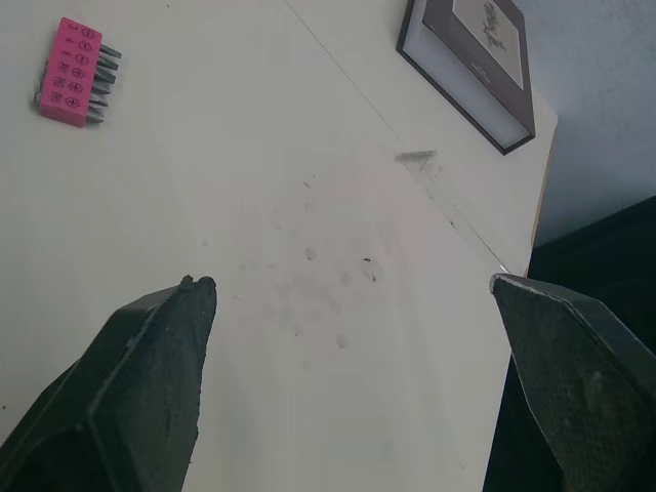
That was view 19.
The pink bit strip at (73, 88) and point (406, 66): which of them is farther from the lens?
Point (406, 66)
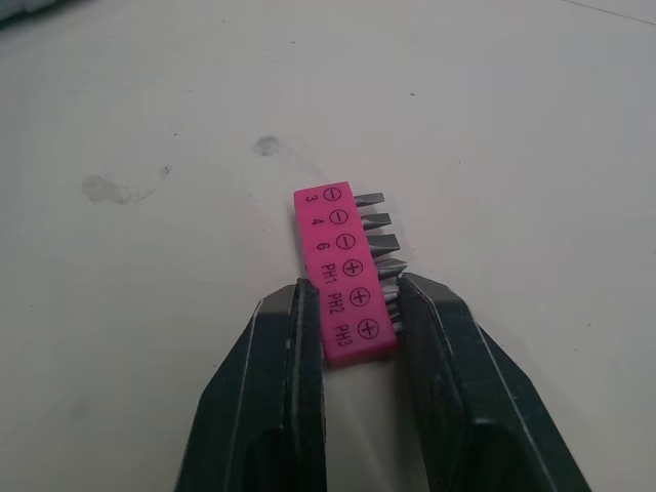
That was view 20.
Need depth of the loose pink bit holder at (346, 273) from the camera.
10 cm
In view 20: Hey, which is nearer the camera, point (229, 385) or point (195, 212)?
Point (229, 385)
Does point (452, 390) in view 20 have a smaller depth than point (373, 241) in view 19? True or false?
True
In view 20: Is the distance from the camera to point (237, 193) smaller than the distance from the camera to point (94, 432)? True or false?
False
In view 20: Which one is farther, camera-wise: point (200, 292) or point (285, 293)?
Point (200, 292)
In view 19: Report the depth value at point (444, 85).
41 cm
